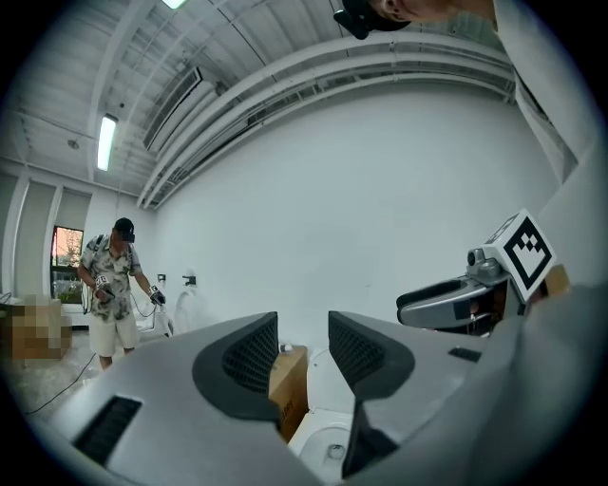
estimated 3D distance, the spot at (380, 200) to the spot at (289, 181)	65.2 cm
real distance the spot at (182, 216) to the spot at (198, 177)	62.5 cm
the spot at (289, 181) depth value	103.1 cm
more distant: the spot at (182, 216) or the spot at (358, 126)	The spot at (182, 216)
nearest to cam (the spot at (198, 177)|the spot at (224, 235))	The spot at (224, 235)
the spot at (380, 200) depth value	75.7 cm
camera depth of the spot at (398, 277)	66.5 cm
